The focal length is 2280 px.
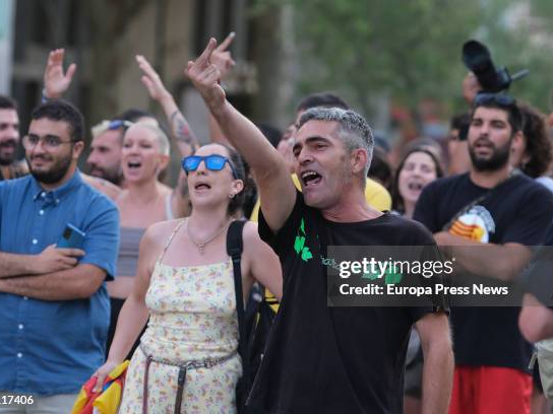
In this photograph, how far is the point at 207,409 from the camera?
11484 millimetres

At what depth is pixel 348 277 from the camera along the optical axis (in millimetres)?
9407

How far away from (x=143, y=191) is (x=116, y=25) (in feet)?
98.5

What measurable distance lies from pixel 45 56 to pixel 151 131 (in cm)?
3527

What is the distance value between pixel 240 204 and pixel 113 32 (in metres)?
33.9

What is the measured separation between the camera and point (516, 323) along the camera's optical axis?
13691 mm

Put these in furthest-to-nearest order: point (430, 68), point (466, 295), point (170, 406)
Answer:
point (430, 68) > point (466, 295) > point (170, 406)

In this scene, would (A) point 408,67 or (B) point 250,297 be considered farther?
(A) point 408,67

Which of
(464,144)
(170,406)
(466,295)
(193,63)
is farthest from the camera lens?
(464,144)

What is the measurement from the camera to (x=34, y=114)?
1407 cm

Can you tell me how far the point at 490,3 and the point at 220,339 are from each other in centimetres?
3508

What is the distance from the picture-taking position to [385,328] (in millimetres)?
9454

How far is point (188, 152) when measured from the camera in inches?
674

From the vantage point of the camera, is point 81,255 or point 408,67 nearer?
point 81,255

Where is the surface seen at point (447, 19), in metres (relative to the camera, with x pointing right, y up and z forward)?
(3.23, 3.53, 42.98)

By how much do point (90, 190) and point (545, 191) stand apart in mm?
2755

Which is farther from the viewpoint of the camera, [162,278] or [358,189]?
[162,278]

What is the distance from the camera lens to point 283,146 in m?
15.6

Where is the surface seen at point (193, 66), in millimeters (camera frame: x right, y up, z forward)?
(-329, 559, 9046)

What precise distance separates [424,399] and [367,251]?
2.23ft

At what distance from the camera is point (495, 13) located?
150ft

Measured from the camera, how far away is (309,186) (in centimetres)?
953

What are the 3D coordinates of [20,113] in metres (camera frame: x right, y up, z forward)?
(-5.85, 2.15, 52.21)
